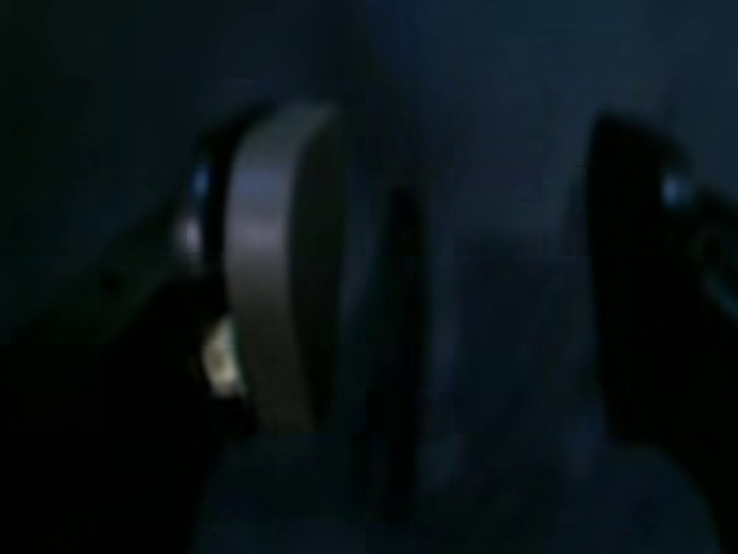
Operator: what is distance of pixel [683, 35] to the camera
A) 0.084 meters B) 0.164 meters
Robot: B
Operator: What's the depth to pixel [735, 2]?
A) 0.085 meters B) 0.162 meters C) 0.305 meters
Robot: B
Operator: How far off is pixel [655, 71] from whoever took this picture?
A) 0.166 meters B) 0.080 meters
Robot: A
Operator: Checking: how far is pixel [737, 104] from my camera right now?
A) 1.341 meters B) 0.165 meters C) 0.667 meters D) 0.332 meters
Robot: B
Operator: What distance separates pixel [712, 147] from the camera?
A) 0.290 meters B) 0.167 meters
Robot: B
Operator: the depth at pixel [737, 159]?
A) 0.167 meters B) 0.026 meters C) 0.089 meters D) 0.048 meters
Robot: A
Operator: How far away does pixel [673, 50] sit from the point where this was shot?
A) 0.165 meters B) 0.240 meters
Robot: A
